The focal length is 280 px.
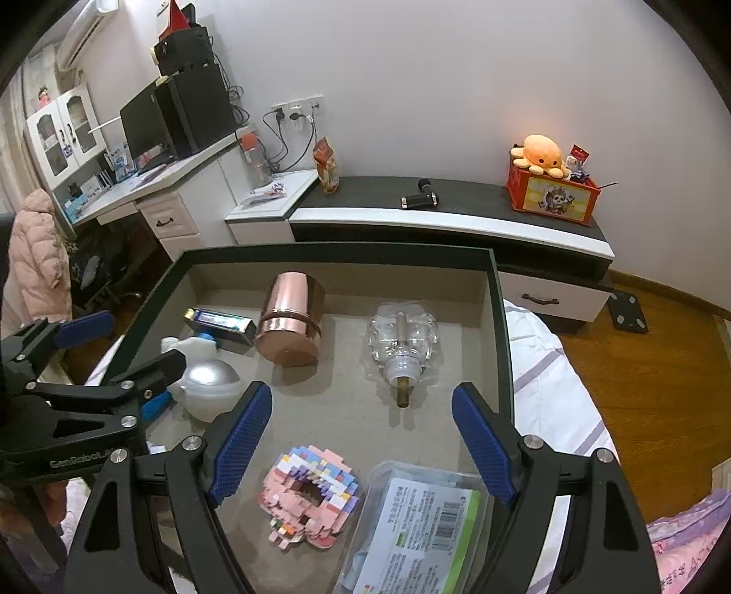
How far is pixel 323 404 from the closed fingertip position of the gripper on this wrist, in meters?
0.06

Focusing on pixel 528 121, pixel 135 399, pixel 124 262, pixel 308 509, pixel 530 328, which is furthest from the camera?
pixel 124 262

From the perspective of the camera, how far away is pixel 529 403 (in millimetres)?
154

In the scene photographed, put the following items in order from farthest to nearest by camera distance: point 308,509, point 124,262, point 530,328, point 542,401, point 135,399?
point 124,262 > point 530,328 > point 542,401 > point 308,509 > point 135,399

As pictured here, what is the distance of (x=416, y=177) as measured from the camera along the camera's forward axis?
3.450 feet

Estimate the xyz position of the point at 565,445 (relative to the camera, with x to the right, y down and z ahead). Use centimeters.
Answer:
(13.2, 8.5, 13.0)

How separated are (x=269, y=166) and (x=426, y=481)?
1378mm

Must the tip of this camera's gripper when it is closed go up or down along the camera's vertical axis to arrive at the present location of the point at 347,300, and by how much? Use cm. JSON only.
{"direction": "up", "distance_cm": 4.7}

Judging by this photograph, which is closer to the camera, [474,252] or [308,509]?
[308,509]

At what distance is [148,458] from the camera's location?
6.2 cm

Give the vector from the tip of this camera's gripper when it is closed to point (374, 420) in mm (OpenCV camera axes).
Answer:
(8, 30, 37)

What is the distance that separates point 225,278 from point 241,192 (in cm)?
103.1

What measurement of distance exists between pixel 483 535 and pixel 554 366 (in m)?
0.13

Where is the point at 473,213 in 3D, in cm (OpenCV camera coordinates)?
(37.0, -32.8, 83.0)

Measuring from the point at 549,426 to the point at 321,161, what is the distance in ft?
3.44

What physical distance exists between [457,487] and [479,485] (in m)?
0.01

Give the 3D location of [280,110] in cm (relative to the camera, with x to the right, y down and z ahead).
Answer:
(-33.5, -85.6, 93.2)

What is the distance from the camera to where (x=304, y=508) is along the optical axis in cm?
11.4

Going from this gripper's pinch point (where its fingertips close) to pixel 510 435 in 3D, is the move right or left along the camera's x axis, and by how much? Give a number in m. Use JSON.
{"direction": "right", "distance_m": 0.048}

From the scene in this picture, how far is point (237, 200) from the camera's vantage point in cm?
105.2

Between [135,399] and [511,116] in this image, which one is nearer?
[135,399]

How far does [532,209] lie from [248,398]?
1023mm

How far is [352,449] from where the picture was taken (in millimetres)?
156

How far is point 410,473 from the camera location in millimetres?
115

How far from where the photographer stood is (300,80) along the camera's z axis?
0.81 meters

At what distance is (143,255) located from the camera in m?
1.79

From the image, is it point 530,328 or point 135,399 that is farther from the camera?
point 530,328
